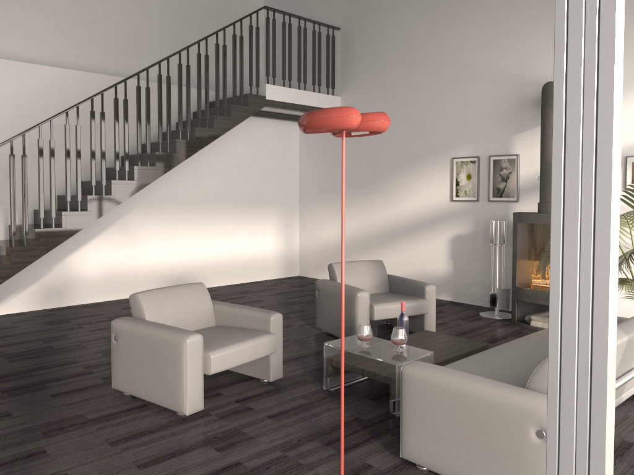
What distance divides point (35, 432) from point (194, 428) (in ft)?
3.10

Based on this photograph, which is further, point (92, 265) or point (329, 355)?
point (92, 265)

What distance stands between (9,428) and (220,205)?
539 centimetres

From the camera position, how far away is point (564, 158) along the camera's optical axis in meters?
1.44

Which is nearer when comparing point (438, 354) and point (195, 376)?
point (195, 376)

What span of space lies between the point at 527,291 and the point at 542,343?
2247 mm

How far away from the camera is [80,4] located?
7.94m

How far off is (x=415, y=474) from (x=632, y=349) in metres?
1.39

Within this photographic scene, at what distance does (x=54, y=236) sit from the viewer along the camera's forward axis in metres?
5.92

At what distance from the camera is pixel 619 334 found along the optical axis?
287 cm

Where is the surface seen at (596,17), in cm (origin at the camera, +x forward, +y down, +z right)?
(137, -50, 70)

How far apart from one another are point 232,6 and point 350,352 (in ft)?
24.8

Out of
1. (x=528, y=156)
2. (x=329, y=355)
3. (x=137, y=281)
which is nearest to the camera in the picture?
(x=329, y=355)

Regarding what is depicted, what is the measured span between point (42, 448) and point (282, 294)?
16.1 feet

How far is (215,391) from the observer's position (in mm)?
3968

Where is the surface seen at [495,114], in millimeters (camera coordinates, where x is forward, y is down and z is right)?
(6852, -1277, 2223)

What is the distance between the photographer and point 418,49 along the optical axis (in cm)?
767

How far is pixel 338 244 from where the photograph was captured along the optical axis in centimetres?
891

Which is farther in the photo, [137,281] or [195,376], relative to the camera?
[137,281]

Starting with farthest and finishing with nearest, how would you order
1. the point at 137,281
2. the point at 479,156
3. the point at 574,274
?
the point at 137,281 > the point at 479,156 > the point at 574,274

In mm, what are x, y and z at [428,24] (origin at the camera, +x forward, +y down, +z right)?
(7547, -2642, 1529)

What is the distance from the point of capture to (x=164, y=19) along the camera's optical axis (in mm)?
8849

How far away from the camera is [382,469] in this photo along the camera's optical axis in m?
2.86
